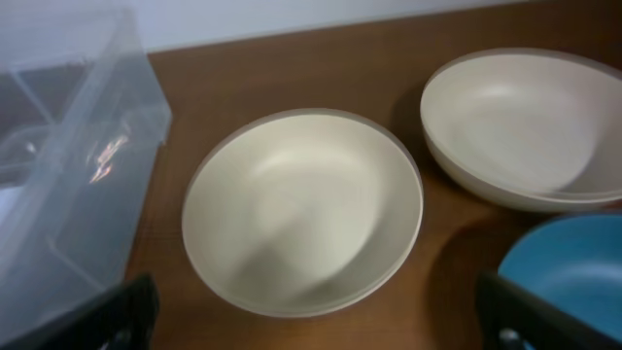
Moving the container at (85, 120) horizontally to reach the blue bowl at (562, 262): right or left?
Right.
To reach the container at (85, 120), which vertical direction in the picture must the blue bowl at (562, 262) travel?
Up.
